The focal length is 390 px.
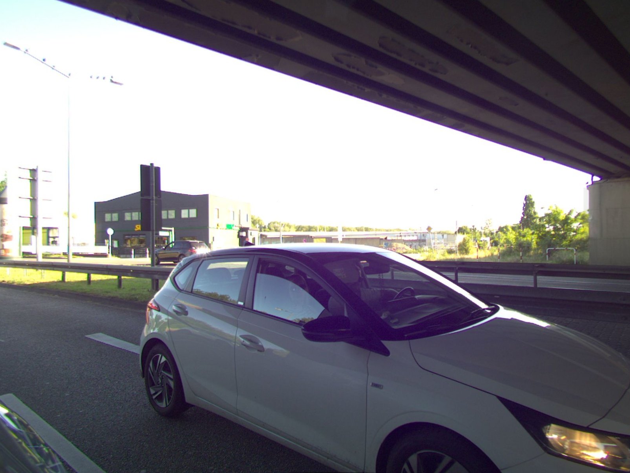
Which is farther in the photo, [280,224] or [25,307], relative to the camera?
[280,224]

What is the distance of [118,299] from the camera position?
32.1 feet

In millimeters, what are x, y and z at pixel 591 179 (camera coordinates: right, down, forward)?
(15445, -3081, 21246)

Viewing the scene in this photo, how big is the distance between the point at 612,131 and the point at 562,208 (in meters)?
41.5

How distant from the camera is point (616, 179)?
20.2 meters

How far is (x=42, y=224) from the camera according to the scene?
2200 centimetres

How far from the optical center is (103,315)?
8.54 meters

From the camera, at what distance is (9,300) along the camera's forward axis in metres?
11.6

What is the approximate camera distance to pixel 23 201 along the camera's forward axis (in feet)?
70.1

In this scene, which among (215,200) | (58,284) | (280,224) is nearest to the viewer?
(58,284)

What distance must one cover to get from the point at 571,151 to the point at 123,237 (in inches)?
2037

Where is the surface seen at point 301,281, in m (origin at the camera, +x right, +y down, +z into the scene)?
(-0.14, 0.47, 4.27)

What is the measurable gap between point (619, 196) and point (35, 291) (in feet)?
85.7

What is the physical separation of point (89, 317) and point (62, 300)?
3.66 metres

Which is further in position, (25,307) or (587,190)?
(587,190)

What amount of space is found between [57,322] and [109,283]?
6.30 metres

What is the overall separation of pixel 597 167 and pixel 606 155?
2448 mm

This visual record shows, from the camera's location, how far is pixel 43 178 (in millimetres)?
22096

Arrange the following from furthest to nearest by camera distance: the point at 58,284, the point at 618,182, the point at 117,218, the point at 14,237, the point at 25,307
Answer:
the point at 117,218, the point at 14,237, the point at 618,182, the point at 58,284, the point at 25,307

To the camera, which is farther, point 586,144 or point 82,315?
point 586,144

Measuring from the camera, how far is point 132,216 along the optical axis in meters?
52.4

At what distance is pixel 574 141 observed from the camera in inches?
616

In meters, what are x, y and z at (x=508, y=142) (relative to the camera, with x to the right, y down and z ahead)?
(7.11, -3.34, 14.09)
